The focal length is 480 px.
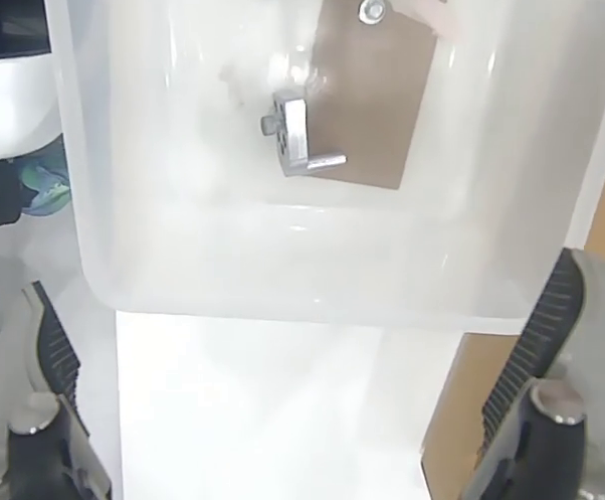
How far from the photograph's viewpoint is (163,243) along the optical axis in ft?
0.948

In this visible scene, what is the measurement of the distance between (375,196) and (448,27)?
9.3 cm

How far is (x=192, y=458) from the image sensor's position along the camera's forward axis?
378 mm

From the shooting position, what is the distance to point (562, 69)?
25.2 centimetres

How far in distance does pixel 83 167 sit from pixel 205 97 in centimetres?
10.2

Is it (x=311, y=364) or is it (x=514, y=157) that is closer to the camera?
(x=514, y=157)

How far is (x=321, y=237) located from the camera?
0.956 feet

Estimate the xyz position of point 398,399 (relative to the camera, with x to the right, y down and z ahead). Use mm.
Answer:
(73, 108, 353)

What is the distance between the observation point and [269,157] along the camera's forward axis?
0.878 feet

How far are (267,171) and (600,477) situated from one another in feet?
0.720

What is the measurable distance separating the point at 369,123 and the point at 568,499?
21.7cm

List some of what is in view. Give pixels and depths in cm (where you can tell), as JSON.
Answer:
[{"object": "clear plastic bin", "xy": [182, 48]}, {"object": "grey metal bracket", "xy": [297, 134], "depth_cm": 24.9}]

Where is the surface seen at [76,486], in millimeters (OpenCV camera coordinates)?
(-35, 37, 72)

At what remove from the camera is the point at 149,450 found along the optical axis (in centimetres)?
37.2

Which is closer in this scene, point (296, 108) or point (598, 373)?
point (598, 373)

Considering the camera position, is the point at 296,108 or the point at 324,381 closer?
the point at 296,108

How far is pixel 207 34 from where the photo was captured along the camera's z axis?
0.236 meters

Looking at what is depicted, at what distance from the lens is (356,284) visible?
1.010 feet
